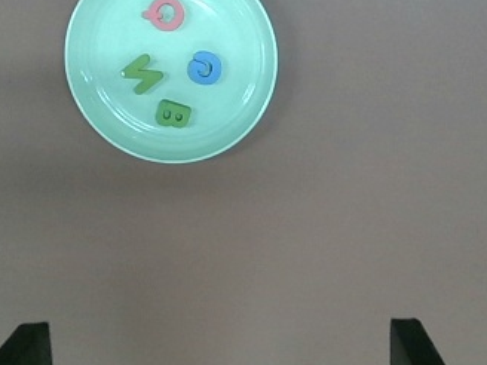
- Where does the mint green plate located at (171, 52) sit relative to the end effector, in its frame, along all three axes?
- 2.7 inches to the left, 3.1 inches up and 15.9 inches forward, relative to the hand.
